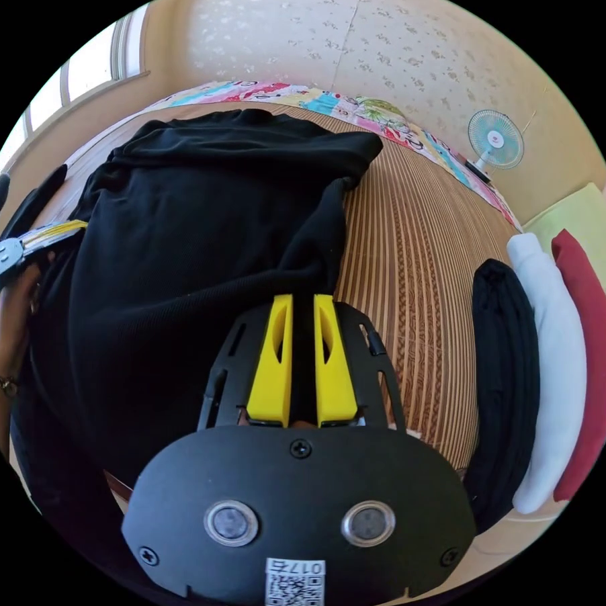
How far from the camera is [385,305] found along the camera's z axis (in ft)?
0.633

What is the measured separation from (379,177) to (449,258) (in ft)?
0.706

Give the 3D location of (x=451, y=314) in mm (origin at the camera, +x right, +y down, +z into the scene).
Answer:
(201, 15, 207)

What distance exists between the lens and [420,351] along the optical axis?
0.177 meters

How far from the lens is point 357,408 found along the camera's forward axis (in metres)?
0.061

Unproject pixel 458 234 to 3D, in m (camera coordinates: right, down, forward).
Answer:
(0.332, -0.147, 0.304)

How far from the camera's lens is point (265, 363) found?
76 mm

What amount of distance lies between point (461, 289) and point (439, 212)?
0.202m

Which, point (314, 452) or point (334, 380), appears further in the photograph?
point (334, 380)

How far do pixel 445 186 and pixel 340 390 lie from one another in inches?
26.49

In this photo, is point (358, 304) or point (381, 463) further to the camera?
point (358, 304)

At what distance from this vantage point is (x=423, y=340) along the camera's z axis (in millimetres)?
182

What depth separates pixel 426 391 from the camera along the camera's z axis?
0.522 ft

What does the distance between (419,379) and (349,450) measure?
0.166 meters

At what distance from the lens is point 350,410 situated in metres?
0.060

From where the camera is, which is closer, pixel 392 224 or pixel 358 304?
pixel 358 304

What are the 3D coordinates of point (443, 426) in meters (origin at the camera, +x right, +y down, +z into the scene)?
(0.156, 0.136, 0.146)

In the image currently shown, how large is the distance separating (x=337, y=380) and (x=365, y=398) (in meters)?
0.013

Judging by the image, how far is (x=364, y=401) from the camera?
0.205 ft

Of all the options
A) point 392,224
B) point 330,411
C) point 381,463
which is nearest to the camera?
point 381,463

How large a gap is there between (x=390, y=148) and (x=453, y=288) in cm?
51.7

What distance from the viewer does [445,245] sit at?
0.881 feet

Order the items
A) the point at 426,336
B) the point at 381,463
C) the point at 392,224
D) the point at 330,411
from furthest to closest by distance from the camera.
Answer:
the point at 392,224
the point at 426,336
the point at 330,411
the point at 381,463
